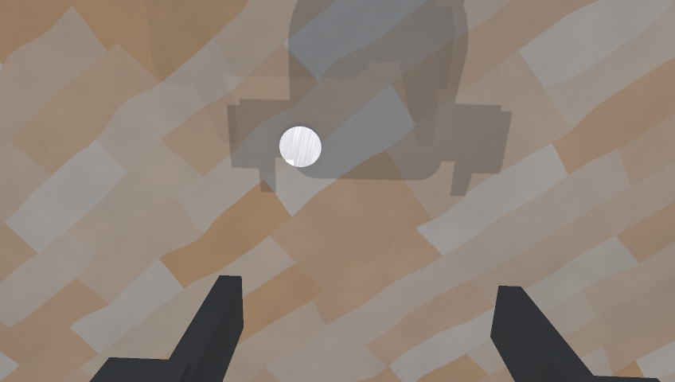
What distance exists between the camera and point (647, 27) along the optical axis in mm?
162

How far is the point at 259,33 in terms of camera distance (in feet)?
0.53

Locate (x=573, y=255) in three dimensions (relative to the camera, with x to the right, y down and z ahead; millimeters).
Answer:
(117, 32, 200)

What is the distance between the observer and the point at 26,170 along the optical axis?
0.598ft

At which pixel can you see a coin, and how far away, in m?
[300,146], 0.177 m

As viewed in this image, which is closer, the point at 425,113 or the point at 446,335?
the point at 425,113

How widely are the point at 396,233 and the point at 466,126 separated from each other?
0.193ft

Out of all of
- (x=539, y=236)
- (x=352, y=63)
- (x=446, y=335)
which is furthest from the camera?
(x=446, y=335)

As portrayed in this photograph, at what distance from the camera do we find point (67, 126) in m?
0.17

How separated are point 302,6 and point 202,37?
0.137 feet

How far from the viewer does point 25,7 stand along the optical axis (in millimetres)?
158

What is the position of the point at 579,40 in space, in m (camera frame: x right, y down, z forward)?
(0.098, -0.061, 0.164)

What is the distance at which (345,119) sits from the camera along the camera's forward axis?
0.574 feet

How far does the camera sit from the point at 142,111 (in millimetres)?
173

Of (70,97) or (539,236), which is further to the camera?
(539,236)

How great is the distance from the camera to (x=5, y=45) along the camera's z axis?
16.3cm

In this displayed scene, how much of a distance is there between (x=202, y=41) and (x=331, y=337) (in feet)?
0.52

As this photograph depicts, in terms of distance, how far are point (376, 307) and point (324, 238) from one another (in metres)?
0.05
